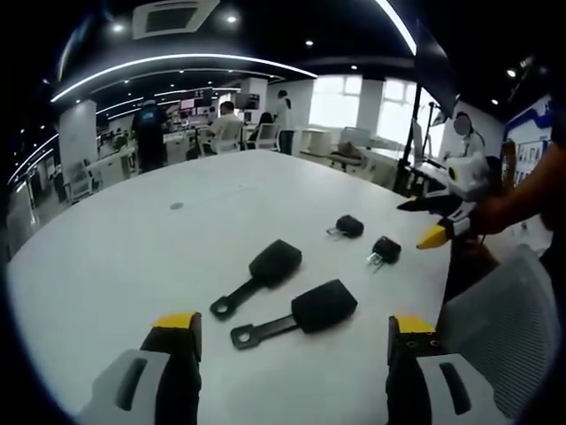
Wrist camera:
1. Tell me the distance from the camera to pixel (366,89). Report lengths in mm.
3499 millimetres, roughly.
2. From the camera, how far is pixel (175,275)? Report lengths in mm.
It's roughly 255 millimetres from the lens.
3. Is pixel (398,312) more distant from the camera than 400 millimetres? (Y/N)
N
4. quick check: pixel (313,123) or pixel (370,329) closer to cam?
Pixel (370,329) is nearer the lens.
5. Compare the depth of pixel (302,89) and pixel (348,175). Which is farther?
That would be pixel (302,89).
